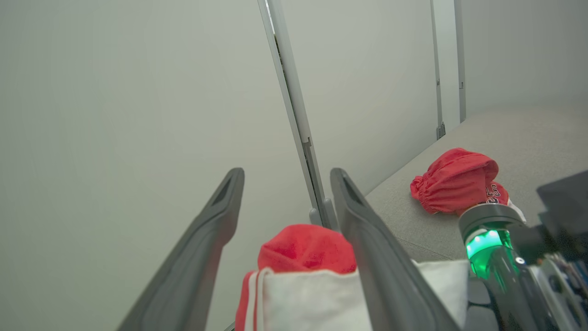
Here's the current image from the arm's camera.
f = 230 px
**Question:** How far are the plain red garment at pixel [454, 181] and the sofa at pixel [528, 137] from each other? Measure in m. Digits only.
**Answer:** 0.479

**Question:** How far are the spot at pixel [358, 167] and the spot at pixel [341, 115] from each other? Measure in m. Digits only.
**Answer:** 0.253

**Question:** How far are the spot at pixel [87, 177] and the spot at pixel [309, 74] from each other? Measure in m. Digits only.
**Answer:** 0.645

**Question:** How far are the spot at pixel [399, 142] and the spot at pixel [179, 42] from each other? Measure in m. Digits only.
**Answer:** 1.044

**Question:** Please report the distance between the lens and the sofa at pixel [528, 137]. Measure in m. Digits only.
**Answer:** 0.650

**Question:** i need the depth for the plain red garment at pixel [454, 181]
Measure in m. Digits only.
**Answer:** 0.422

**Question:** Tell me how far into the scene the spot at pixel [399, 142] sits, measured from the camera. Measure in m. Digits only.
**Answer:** 1.148

